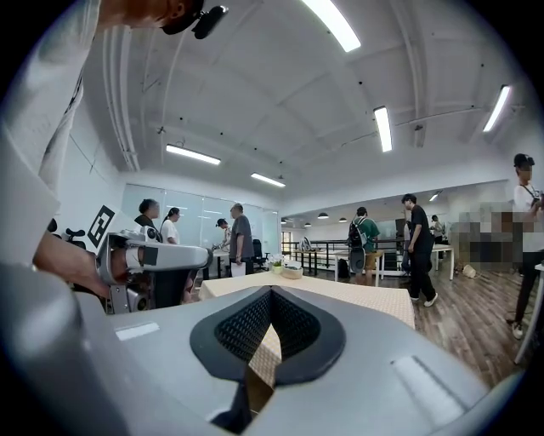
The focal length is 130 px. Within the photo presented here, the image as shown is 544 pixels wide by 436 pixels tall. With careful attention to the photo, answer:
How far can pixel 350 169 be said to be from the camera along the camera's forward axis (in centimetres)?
340.5

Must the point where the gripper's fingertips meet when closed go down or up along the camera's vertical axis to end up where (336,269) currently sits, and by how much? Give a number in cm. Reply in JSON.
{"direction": "down", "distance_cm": 104.3}

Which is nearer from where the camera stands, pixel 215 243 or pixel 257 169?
pixel 215 243

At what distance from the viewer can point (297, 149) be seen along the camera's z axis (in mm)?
3421

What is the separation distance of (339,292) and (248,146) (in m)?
3.790

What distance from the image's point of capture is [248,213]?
4.493 metres

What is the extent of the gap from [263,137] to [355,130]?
2.344 meters

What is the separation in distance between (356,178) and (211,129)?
13.625ft

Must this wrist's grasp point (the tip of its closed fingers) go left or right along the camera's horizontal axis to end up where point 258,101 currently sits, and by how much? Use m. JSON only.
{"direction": "left", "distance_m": 0.249}

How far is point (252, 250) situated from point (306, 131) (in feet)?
9.934

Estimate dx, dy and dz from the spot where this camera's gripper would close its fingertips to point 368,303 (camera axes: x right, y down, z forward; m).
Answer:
(0.512, 0.380, 0.401)

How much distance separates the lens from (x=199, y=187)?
3.396m

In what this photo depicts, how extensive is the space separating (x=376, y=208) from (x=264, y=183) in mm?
5689

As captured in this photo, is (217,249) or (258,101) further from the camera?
(217,249)

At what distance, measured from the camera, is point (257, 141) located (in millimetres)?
3145

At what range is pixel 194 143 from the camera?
2.796m

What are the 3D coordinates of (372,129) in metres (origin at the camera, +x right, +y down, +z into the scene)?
(2.390, -2.167, 2.191)

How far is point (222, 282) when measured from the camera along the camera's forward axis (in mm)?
892

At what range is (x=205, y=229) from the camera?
334.4 centimetres

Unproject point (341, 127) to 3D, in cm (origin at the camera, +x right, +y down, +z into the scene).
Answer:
(166.2, -222.9, 245.9)

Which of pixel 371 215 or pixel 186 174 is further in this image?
pixel 371 215

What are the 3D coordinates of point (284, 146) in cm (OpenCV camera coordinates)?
(35.2, -208.9, 330.4)

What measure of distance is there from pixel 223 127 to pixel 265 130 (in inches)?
39.77

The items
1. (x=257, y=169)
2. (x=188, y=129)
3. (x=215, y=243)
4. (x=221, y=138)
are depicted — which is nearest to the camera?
(x=188, y=129)

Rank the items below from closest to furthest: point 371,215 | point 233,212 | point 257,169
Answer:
point 233,212, point 257,169, point 371,215

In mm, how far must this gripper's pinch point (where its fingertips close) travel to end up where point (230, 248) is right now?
1886

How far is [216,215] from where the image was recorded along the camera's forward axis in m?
3.619
